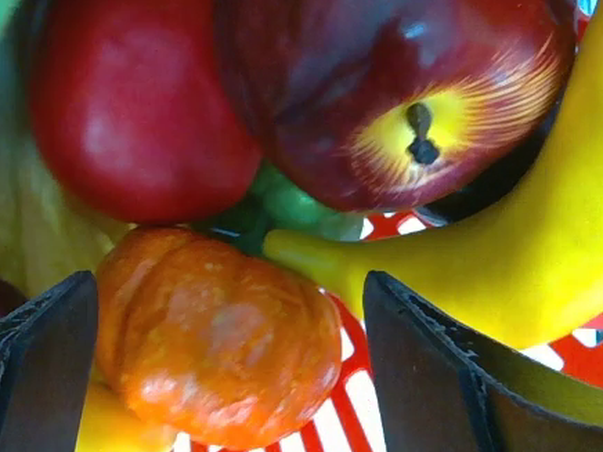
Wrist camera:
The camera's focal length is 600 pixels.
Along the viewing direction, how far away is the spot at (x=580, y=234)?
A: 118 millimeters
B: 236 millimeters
A
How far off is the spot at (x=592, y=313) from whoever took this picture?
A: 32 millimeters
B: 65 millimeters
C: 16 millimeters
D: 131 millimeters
D
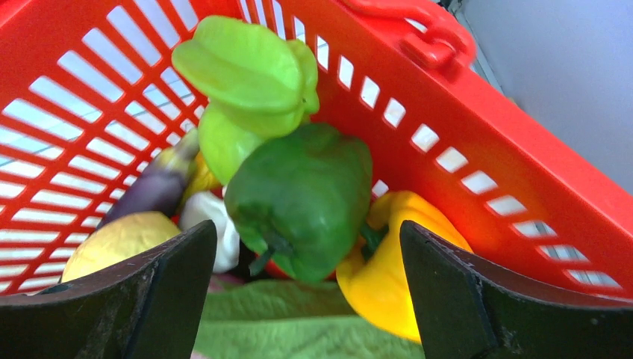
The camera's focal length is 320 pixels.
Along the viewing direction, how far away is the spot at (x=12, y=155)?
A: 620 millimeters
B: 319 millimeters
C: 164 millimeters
C
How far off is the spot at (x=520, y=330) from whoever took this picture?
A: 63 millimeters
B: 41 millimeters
A
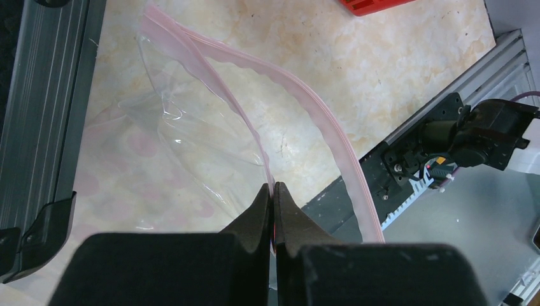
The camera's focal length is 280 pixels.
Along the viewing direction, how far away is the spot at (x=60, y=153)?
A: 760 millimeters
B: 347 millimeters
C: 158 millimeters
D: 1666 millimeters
C
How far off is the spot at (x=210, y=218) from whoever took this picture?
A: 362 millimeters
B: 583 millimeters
A
